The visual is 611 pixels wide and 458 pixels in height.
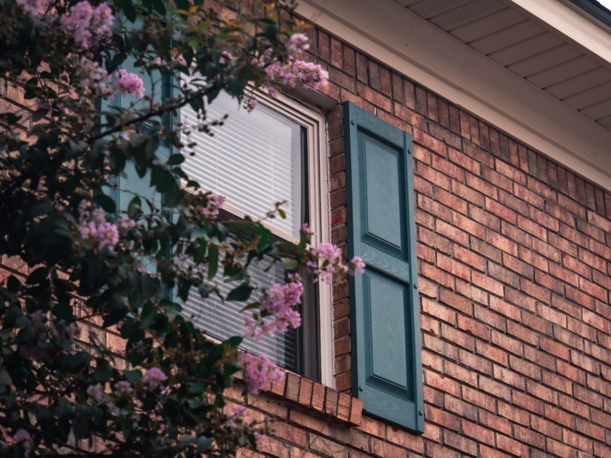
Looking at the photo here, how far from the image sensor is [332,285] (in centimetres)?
1050

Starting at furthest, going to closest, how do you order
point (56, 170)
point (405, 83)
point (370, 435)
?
point (405, 83)
point (370, 435)
point (56, 170)

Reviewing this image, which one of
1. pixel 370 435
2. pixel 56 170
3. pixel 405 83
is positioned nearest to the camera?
pixel 56 170

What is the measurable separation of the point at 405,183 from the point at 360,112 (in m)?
0.40

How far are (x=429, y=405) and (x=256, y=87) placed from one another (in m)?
4.63

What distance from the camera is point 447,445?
1058 centimetres

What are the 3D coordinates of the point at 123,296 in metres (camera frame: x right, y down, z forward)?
(-0.47, 0.18, 6.03)

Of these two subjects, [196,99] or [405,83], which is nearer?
[196,99]

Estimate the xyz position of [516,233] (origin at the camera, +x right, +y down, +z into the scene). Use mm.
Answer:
(1117, 25, 12302)

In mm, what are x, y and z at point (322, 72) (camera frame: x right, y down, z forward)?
(46, -438, 6498)

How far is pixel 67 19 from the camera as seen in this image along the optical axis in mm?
6021

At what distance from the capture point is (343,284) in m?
10.4

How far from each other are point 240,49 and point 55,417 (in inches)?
47.4

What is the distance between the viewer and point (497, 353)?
11.5 m

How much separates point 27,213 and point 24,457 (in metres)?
0.61

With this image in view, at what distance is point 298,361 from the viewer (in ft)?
33.7

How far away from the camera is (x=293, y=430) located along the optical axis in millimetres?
9428

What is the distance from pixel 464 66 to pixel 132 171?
3735mm

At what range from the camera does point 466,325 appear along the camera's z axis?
11262mm

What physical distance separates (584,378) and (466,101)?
5.26 feet

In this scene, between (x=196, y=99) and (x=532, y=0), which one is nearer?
(x=196, y=99)

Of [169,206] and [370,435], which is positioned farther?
[370,435]

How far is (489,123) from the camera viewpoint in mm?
12583
